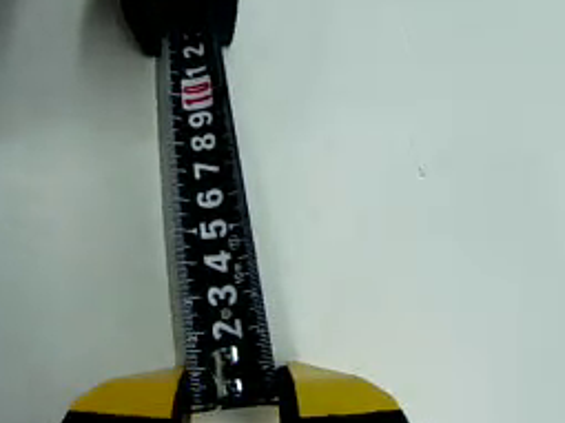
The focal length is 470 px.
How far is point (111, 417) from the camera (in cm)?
7.9
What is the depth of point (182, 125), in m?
0.15
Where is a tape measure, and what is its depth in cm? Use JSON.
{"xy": [220, 317], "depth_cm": 11.5}
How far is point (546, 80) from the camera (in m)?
0.17
